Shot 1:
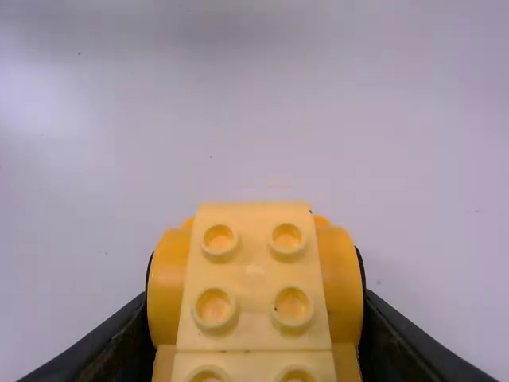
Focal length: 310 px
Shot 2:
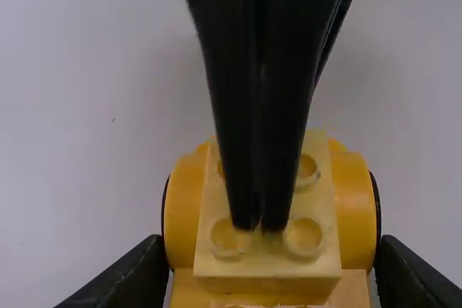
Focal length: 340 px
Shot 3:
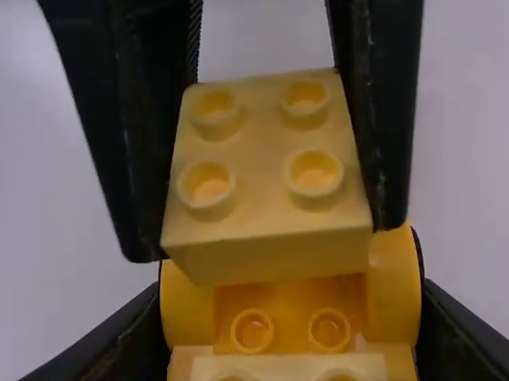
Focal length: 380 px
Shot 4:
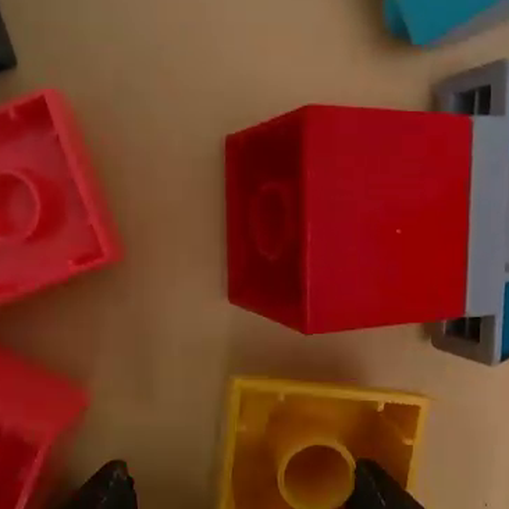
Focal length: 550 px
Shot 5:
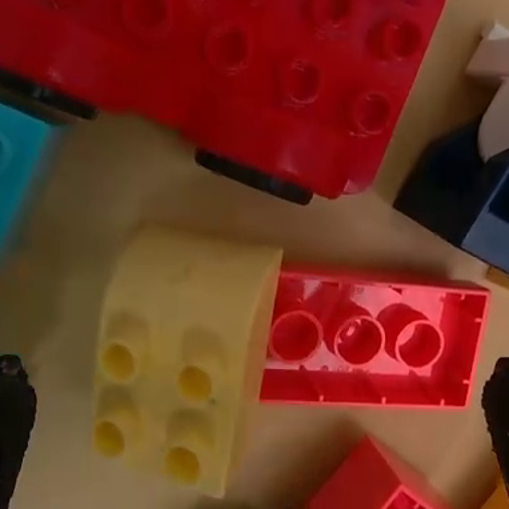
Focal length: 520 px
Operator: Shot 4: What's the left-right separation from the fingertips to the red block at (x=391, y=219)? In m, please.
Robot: right by 0.02 meters
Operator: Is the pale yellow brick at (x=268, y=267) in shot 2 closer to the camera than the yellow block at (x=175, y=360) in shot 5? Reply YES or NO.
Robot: YES
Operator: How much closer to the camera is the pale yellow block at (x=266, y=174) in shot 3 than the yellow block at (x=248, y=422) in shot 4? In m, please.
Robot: 0.04 meters
